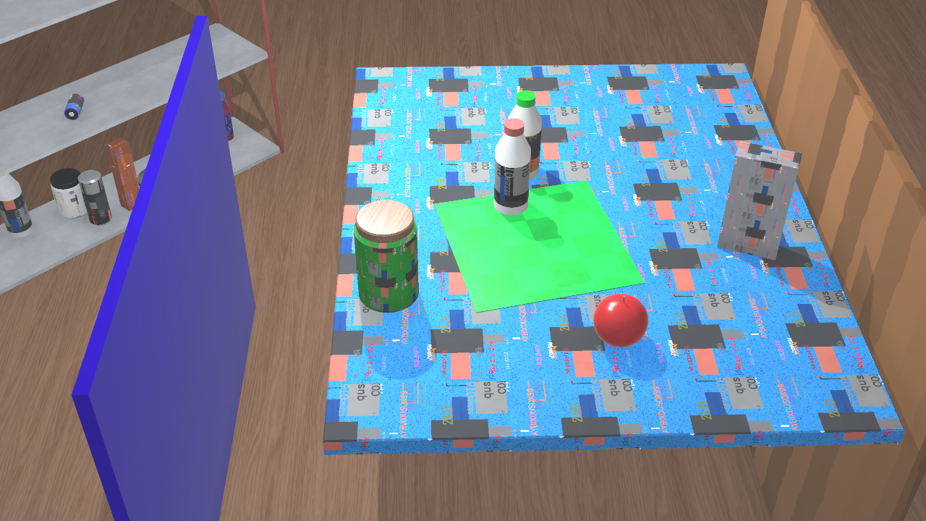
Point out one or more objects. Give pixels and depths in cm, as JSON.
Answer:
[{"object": "jar", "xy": [386, 256], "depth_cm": 145.2}, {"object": "bottle", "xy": [512, 169], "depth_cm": 163.8}]

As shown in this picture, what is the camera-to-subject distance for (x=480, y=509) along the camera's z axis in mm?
2025

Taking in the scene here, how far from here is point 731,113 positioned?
75.55 inches

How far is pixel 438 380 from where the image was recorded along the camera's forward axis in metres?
1.431

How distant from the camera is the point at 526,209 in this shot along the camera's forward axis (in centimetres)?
170.6

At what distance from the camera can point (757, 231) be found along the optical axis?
1596mm

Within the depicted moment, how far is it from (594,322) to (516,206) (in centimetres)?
29.3

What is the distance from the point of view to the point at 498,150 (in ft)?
5.365

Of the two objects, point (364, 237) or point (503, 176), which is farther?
point (503, 176)

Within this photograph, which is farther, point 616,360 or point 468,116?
point 468,116

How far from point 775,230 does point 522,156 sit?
0.385 metres

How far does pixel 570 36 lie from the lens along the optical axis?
3.372 meters

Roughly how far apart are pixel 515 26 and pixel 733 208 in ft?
6.442

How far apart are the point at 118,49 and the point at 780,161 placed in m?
2.379

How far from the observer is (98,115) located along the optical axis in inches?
97.99

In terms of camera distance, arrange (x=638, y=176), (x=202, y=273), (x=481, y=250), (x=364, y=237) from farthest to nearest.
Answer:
(x=202, y=273) → (x=638, y=176) → (x=481, y=250) → (x=364, y=237)

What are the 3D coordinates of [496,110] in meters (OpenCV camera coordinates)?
(0.060, -0.266, 1.923)

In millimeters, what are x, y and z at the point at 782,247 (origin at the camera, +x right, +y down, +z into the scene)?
(482, -19, 1639)
